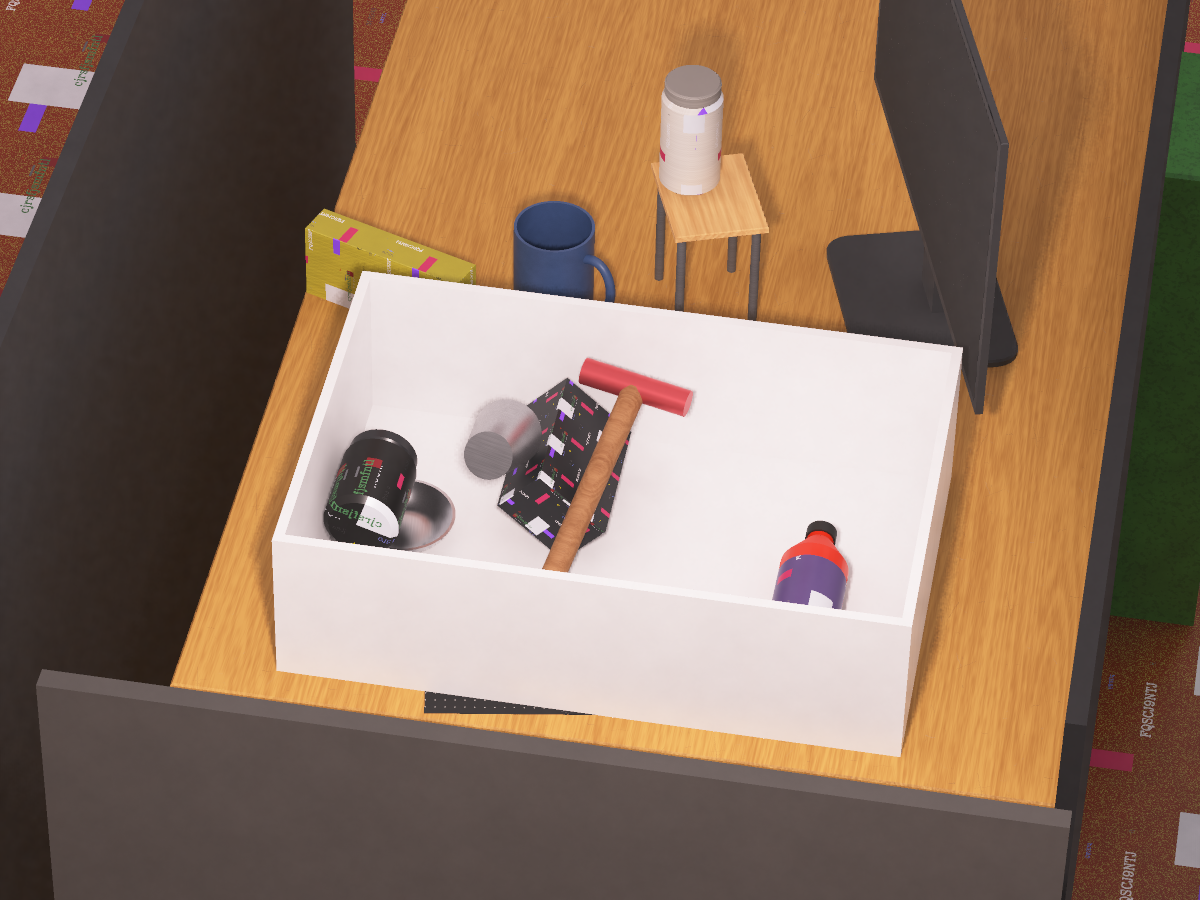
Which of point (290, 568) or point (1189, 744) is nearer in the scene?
point (290, 568)

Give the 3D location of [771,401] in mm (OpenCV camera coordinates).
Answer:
(170, -48, 4691)

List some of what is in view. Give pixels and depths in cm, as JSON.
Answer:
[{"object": "cup", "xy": [502, 439], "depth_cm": 449.4}, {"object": "hammer", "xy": [609, 446], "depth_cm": 458.9}]

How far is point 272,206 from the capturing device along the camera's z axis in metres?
5.877

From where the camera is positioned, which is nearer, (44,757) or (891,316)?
(44,757)

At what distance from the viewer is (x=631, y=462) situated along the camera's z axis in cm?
473.1

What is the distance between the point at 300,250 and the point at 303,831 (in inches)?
84.40

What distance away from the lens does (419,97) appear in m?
5.174

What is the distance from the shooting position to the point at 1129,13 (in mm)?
5313

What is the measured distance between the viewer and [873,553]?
4638 millimetres

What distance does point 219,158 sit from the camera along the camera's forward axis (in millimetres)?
5519

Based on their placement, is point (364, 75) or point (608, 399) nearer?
point (608, 399)

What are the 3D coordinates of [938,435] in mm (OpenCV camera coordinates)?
(324, -14, 4518)

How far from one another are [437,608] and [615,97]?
951 millimetres

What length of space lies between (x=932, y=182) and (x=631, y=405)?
16.55 inches

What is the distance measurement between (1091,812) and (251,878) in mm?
1809

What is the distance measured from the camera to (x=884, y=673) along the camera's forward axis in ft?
14.324

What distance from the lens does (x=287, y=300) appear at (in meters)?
6.058
